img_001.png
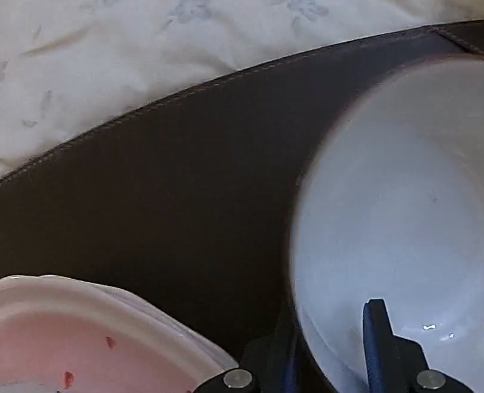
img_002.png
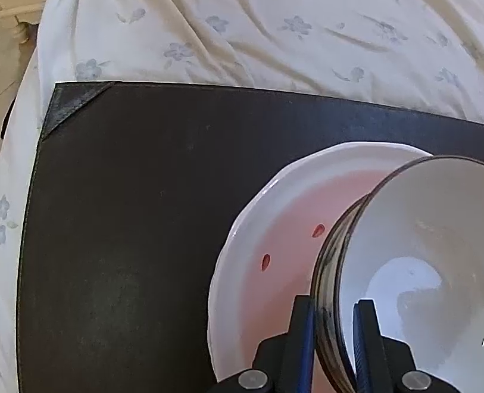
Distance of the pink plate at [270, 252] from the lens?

18.4 centimetres

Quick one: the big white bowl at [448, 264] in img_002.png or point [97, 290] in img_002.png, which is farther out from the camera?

Point [97, 290] in img_002.png

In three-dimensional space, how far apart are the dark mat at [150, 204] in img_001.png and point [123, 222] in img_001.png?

1.6 centimetres

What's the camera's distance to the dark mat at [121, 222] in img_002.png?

21.5 centimetres

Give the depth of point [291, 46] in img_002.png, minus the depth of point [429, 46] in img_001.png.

12.6 centimetres

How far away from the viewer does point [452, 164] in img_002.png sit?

12.4 centimetres

